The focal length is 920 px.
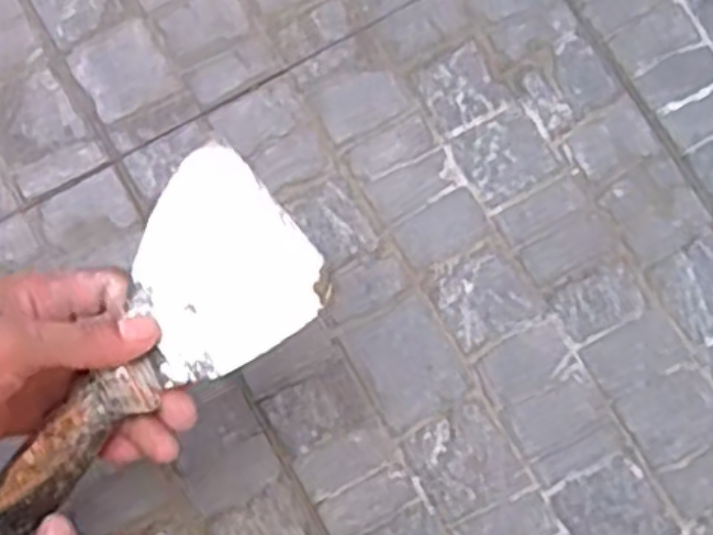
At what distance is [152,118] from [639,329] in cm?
32.0

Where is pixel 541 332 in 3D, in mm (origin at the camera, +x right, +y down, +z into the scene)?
(108, 39, 557)

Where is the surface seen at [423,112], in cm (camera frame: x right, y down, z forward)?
(4.1, -9.6, 58.0)

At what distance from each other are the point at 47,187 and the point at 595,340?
34.2 centimetres

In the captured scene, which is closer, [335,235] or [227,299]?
[227,299]

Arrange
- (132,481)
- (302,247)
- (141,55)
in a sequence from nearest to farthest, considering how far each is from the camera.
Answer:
(302,247), (132,481), (141,55)

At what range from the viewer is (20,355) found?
347mm

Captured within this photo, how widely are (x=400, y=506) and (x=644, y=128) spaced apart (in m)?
0.276

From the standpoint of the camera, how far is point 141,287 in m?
0.391

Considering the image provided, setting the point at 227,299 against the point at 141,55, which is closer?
the point at 227,299

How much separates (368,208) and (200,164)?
0.195m

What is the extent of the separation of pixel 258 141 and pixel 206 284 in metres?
0.204

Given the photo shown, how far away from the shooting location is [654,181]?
582mm

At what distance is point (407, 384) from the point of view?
543mm

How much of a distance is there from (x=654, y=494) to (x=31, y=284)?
0.368 meters

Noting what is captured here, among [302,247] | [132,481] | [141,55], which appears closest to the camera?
[302,247]

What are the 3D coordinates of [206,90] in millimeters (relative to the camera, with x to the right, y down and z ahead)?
(-94, -111, 572)

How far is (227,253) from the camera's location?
37.5 cm

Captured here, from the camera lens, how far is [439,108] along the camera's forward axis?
0.582 m

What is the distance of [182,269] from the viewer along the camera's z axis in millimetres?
384

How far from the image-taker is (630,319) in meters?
0.563

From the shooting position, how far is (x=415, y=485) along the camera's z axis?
1.747 feet
